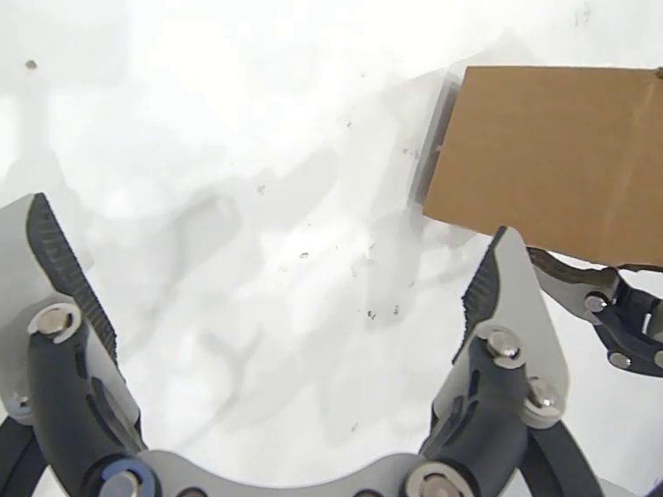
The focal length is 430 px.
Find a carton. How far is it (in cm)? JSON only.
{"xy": [585, 163], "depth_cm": 17.0}
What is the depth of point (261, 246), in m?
0.18
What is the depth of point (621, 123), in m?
0.16
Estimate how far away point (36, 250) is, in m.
0.09
